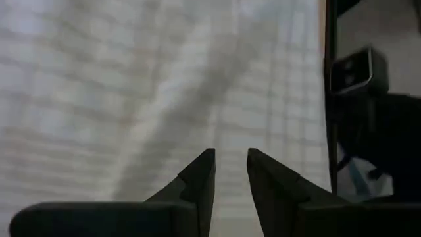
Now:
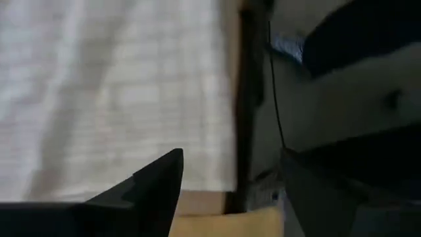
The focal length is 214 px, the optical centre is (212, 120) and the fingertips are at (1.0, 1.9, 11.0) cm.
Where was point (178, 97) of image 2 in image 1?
[282, 154]
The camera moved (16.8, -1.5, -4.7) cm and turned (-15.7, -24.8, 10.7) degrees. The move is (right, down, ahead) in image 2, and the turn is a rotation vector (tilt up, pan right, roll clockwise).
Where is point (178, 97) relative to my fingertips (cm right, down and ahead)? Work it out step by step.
Same point in image 1: (282, 154)
Lens distortion: small
Without the rotation = (282, 154) rotated by (15.7, 24.8, -10.7) degrees = (412, 67)
Disparity in x = 412 − 178 = 234 px
Pixels from centre = 412 − 212 = 200 px
Depth = (focal length × move right − pixels from centre × move ahead) / disparity = (214 × 16.8 − 200 × (-4.7)) / 234 = (3595.2 − (-940)) / 234 = 4535.2 / 234 = 19.4 cm
Right of the camera = (x − centre x) × depth / focal length = (178 − 212) × 19.4 / 214 = -3.1 cm
Down from the camera = (y − centre y) × depth / focal length = (97 − 120) × 19.4 / 214 = -2.1 cm
Offset = (right, down, depth) − fingertips = (-3.1, -2.1, 19.4) − (1.0, 1.9, 11.0) = (-4.1, -4.0, 8.4) cm
Between the fingers? no
